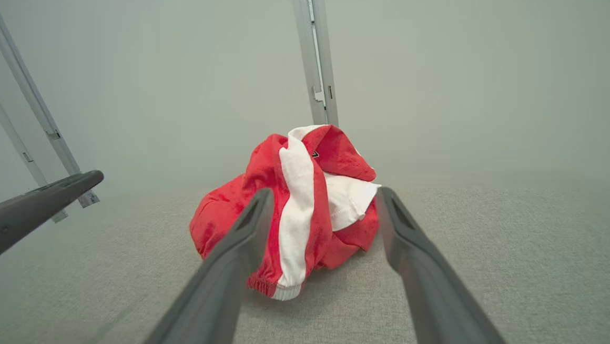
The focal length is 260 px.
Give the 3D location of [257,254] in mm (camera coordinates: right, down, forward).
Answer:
(-16, 28, 89)

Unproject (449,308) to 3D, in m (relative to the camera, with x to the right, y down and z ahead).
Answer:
(0.034, 0.033, 0.059)

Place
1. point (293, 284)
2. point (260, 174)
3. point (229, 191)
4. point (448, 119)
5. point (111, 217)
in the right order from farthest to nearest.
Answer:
1. point (448, 119)
2. point (111, 217)
3. point (229, 191)
4. point (260, 174)
5. point (293, 284)

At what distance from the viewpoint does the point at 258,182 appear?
261 millimetres

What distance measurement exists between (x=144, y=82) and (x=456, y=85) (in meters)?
0.92

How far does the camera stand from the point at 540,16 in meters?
0.55

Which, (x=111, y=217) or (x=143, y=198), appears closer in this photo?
(x=111, y=217)

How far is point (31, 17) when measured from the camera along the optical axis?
2.687ft

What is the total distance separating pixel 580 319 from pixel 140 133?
1.11 m

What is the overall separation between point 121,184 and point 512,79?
1.34 meters

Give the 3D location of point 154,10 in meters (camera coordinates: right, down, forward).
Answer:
(-0.425, -0.454, 0.733)

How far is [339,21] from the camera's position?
2.149ft

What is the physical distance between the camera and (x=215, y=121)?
0.84 m

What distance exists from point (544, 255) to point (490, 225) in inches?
2.46

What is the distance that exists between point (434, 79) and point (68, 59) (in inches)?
45.12

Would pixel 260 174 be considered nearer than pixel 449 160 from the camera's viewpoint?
Yes

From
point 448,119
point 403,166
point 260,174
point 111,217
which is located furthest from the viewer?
point 403,166

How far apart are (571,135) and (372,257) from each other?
0.74 m

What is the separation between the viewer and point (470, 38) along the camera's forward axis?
0.60 meters

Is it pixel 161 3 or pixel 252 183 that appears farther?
pixel 161 3

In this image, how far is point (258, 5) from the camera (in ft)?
2.21

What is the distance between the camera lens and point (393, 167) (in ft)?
2.56

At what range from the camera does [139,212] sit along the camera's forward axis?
50.7 cm
